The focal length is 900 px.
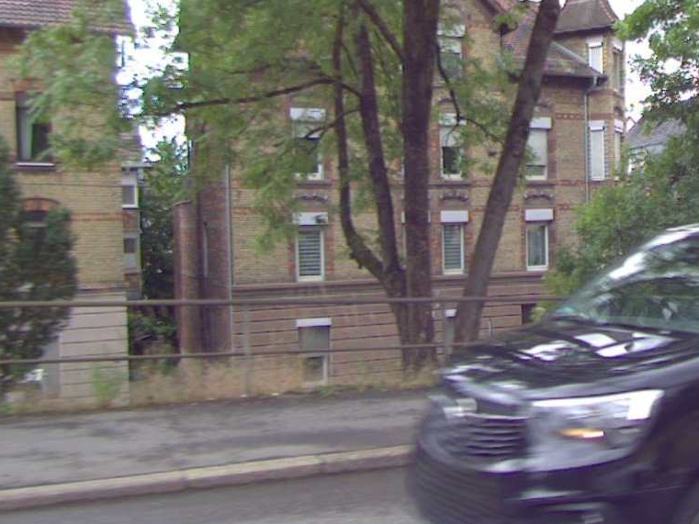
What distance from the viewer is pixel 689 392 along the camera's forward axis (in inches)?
152

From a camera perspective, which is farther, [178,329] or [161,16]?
[178,329]

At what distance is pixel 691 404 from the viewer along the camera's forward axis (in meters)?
4.05

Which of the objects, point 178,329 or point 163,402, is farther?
point 178,329

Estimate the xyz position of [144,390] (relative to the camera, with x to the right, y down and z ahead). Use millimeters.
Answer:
(-1732, 1076, 8367)

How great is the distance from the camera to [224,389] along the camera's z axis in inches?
334

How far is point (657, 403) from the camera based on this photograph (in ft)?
13.0

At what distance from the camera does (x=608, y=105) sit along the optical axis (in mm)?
32251

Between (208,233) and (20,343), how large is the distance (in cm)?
2373

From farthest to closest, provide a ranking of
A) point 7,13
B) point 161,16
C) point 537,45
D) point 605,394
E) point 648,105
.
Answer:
point 7,13
point 648,105
point 537,45
point 161,16
point 605,394

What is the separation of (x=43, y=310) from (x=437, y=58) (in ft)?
27.1

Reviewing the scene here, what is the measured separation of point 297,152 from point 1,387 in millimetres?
6704

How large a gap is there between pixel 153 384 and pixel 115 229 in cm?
2053

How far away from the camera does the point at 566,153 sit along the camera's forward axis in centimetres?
3229

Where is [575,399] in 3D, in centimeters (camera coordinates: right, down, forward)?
(108, 63, 421)

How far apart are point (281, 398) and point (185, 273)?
31725 millimetres

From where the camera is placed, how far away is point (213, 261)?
32.0 metres

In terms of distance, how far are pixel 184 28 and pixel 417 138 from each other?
10.1 feet

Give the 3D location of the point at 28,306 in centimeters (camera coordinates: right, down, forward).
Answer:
(-300, 41, 941)

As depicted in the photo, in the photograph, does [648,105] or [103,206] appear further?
[103,206]

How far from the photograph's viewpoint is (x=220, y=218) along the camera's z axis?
3041 centimetres

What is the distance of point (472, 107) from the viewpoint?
53.8 ft

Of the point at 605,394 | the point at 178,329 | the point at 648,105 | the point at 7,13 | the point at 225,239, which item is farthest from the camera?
the point at 178,329
